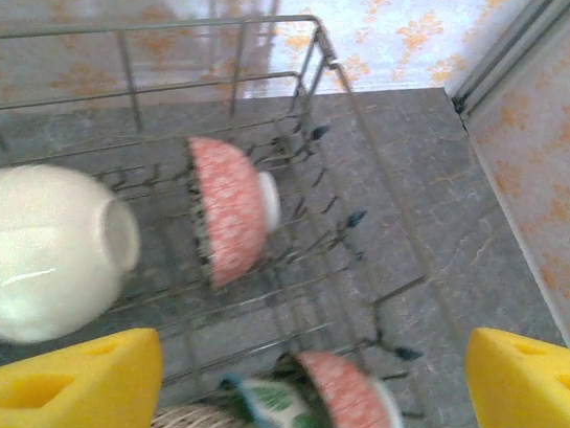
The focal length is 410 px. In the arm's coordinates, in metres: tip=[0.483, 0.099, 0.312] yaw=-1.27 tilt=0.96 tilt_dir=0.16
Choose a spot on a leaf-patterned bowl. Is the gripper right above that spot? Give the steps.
Leaf-patterned bowl: at (282, 417)
Where the gripper would land: (256, 386)
Error right in the image ≈ 0.014 m
Error up in the image ≈ -0.015 m
Image right, in the arm's axes = (cos(yaw), sin(yaw)) = (cos(-1.27), sin(-1.27)) = (0.296, -0.955)
Image up, in the arm's axes = (-sin(yaw), cos(yaw)) = (0.955, 0.296)
Move = error right × image right + error up × image up = 0.014 × (0.296, -0.955) + (-0.015) × (0.955, 0.296) = (-0.010, -0.018) m
Goal = tip + move = (0.483, 0.099) + (-0.010, -0.018) = (0.473, 0.081) m
Length of the move = √((-0.010)² + (-0.018)²) = 0.021 m
Lined up (within 0.02 m)? 0.021 ≥ 0.02, so no
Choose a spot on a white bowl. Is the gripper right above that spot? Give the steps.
White bowl: at (57, 240)
Where the gripper would land: (256, 386)
Error right in the image ≈ -0.119 m
Error up in the image ≈ 0.072 m
Image right, in the arm's axes = (cos(yaw), sin(yaw)) = (cos(-1.27), sin(-1.27)) = (0.296, -0.955)
Image up, in the arm's axes = (-sin(yaw), cos(yaw)) = (0.955, 0.296)
Move = error right × image right + error up × image up = -0.119 × (0.296, -0.955) + 0.072 × (0.955, 0.296) = (0.034, 0.135) m
Goal = tip + move = (0.483, 0.099) + (0.034, 0.135) = (0.517, 0.234) m
Length of the move = √(0.034² + 0.135²) = 0.139 m
Lined up (within 0.02 m)? 0.139 ≥ 0.02, so no
